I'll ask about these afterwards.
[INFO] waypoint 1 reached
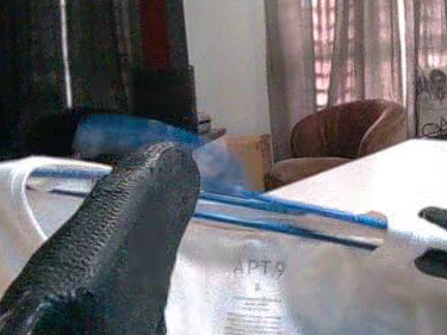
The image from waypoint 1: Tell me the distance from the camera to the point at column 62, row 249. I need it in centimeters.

approximately 6.9cm

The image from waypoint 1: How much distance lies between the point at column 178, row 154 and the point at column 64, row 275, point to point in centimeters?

approximately 3.8cm

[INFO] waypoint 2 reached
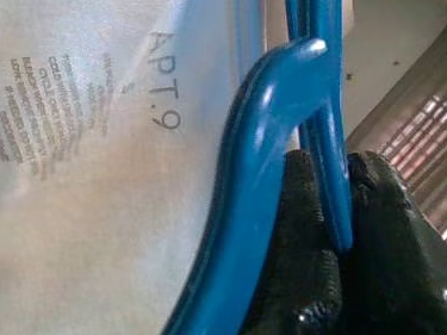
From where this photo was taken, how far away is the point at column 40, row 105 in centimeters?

approximately 15.4cm

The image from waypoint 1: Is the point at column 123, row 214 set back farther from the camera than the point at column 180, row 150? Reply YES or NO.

NO

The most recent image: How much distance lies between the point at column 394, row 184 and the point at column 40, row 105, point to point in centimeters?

approximately 11.6cm

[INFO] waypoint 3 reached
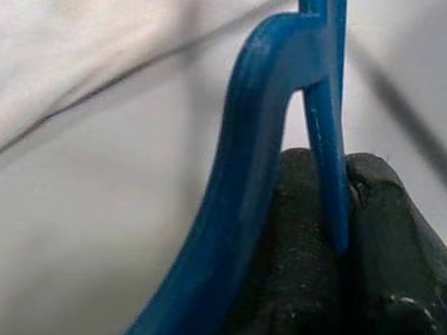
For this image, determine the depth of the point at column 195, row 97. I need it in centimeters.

approximately 17.3cm

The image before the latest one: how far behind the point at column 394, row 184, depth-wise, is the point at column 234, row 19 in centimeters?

approximately 4.7cm

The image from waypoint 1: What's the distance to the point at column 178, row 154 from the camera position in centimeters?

approximately 9.7cm

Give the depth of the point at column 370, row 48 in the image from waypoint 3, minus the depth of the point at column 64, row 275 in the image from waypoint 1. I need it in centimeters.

9.9cm

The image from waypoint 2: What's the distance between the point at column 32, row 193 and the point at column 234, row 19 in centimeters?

approximately 8.4cm

